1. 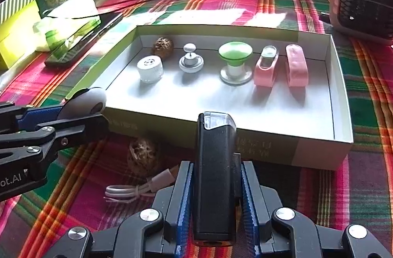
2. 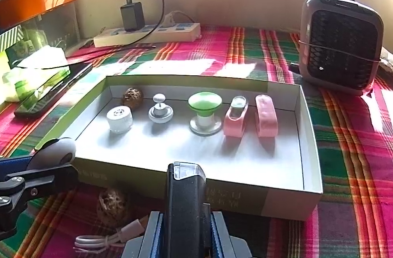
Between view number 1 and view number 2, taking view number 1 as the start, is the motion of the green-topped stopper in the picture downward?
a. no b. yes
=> b. yes
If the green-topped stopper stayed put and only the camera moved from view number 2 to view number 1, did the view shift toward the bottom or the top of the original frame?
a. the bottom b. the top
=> a. the bottom
